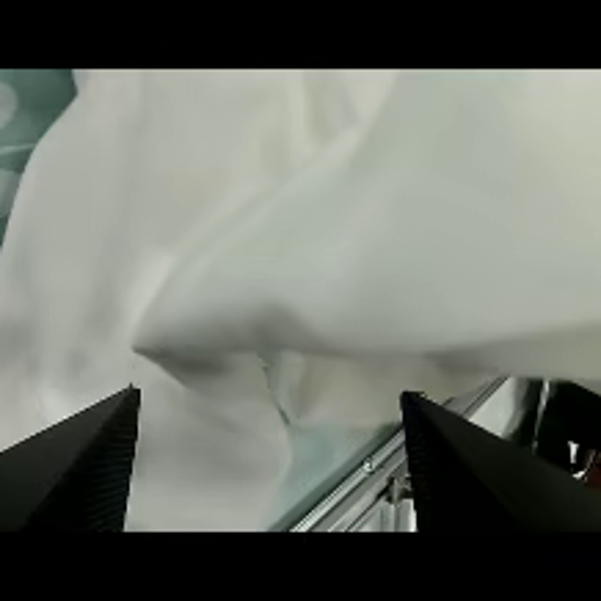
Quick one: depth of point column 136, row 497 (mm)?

219 mm from the camera.

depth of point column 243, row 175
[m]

Its depth is about 0.225 m.

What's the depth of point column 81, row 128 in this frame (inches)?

Around 6.7 in.

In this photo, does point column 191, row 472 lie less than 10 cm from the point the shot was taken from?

No

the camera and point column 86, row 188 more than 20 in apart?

No

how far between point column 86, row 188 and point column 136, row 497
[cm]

Estimated: 10.5 cm.

